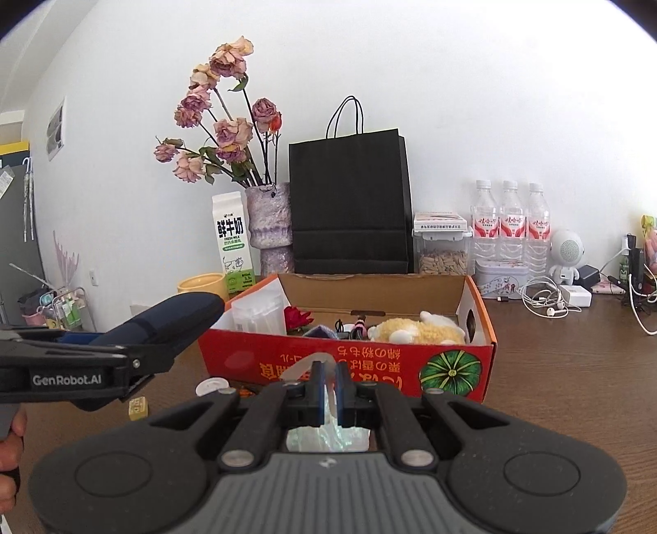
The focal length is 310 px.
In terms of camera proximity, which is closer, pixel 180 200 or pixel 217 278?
pixel 217 278

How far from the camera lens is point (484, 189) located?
0.557 meters

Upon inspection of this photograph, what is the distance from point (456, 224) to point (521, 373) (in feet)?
0.954

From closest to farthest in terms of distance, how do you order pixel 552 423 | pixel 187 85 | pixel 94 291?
pixel 552 423
pixel 187 85
pixel 94 291

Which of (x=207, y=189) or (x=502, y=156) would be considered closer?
(x=502, y=156)

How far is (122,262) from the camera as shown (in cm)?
114.7

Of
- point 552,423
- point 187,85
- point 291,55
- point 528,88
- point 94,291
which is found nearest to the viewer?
point 552,423

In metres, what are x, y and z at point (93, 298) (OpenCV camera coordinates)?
(-1.366, 0.012, 1.381)

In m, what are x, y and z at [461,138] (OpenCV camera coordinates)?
(0.290, -0.348, 0.561)

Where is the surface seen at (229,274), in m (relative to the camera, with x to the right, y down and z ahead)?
(-0.234, -0.052, 0.691)

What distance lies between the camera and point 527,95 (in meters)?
0.462

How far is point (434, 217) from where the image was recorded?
55.3 cm

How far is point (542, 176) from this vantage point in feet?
1.694

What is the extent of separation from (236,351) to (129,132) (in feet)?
3.784

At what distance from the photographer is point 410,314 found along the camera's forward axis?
19.18 inches

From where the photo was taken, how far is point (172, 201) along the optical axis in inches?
36.18

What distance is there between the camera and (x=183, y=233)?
0.945m

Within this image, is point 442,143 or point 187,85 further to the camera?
point 187,85

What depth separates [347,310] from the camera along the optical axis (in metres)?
0.521

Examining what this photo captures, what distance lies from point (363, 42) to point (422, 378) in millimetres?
744

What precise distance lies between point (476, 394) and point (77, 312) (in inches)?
74.08

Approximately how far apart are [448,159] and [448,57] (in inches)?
10.20

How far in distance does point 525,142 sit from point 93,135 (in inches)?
67.16
